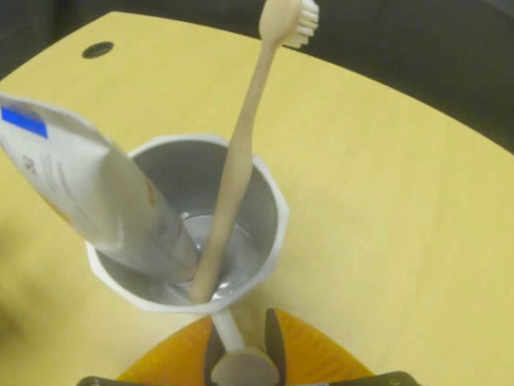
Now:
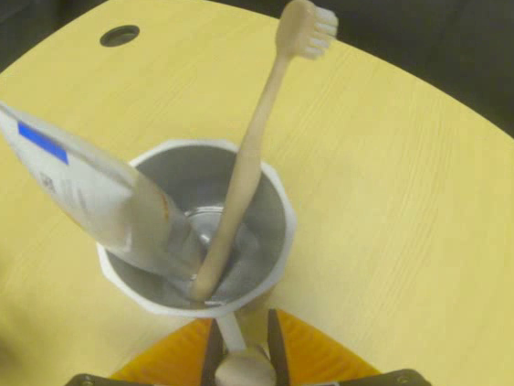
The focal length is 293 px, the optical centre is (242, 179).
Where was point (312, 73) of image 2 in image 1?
[243, 69]
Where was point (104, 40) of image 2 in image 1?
[86, 54]
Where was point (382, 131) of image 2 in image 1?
[297, 107]
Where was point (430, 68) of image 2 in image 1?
[369, 62]
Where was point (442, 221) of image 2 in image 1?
[354, 176]
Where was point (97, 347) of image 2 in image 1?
[49, 275]
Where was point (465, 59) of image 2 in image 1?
[399, 50]
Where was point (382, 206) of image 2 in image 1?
[290, 162]
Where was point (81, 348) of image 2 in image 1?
[37, 277]
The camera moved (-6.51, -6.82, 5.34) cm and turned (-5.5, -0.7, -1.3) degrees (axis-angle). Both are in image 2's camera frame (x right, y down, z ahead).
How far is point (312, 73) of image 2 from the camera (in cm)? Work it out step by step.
In image 1: (243, 69)
Lens distortion: too large to triangulate
Estimated depth ~ 29.0 cm
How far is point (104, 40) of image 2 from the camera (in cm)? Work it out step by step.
In image 1: (86, 54)
Lens distortion: too large to triangulate
Estimated depth ~ 31.9 cm
